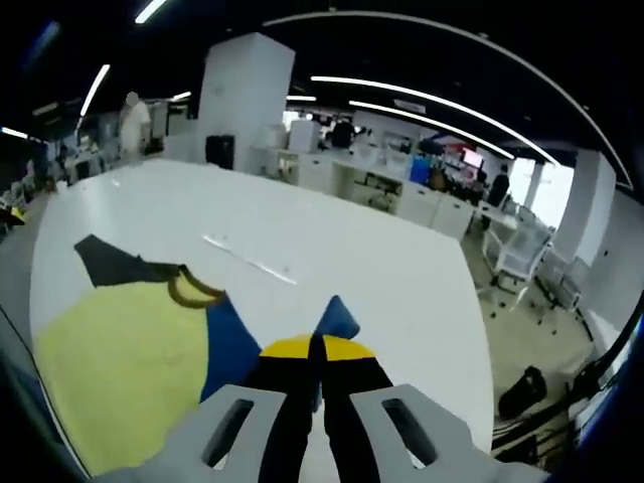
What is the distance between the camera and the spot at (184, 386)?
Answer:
about 19.1 cm
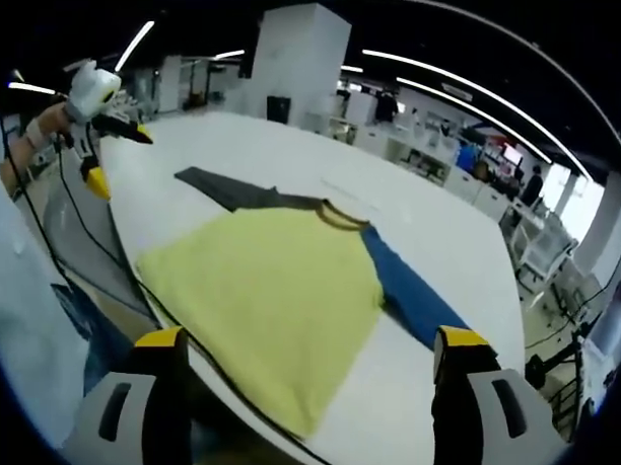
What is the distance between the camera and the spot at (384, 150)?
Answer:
about 227.5 cm
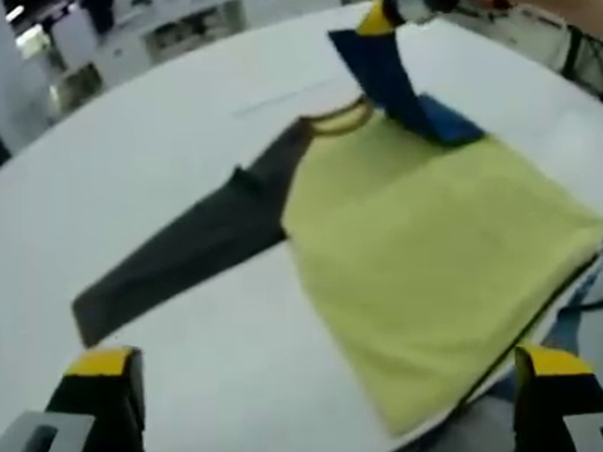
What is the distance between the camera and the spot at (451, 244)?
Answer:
about 31.6 cm
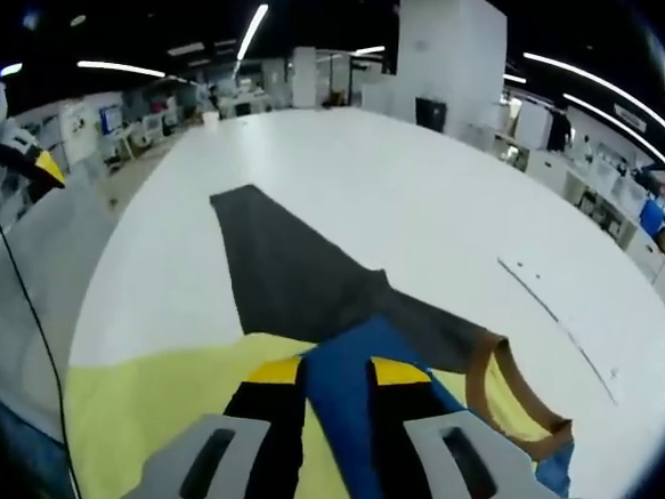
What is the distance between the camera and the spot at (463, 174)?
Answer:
about 53.9 cm
